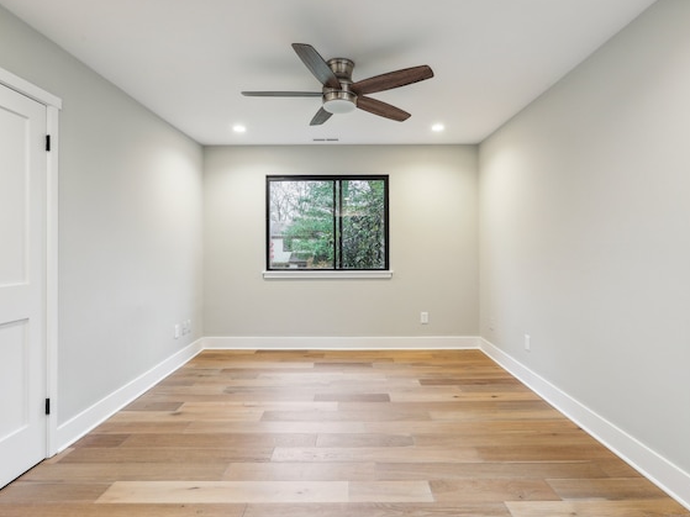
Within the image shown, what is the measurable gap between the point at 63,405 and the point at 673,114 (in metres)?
3.64

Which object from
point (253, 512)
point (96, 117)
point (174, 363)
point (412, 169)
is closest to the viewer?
point (253, 512)

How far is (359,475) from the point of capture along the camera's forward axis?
1.97m

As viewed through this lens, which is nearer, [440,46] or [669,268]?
[669,268]

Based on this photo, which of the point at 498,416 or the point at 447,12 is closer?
the point at 447,12

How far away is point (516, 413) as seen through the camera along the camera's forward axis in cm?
274

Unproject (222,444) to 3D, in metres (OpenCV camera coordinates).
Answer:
(-0.74, 1.12, 2.27)

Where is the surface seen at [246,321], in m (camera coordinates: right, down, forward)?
(-1.17, 0.74, 4.46)

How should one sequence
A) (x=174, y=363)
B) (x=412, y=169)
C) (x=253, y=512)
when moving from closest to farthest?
(x=253, y=512), (x=174, y=363), (x=412, y=169)

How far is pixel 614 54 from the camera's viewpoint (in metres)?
2.23

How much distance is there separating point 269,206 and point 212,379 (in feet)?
6.73

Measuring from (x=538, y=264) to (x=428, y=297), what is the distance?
4.95 feet

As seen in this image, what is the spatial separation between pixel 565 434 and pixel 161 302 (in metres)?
3.32

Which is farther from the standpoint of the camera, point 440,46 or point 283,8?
point 440,46

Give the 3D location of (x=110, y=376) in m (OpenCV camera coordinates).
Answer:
(-1.70, 0.86, 2.70)

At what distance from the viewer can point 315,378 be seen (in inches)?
136

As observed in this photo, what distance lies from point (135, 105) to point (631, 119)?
341 centimetres

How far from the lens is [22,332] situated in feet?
6.44

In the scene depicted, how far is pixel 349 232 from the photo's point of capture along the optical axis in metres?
4.54

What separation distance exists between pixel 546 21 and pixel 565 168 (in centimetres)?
104

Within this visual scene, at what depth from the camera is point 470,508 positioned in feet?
5.69

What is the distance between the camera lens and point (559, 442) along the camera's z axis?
7.68 feet

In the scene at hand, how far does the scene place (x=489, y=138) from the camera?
4138 mm
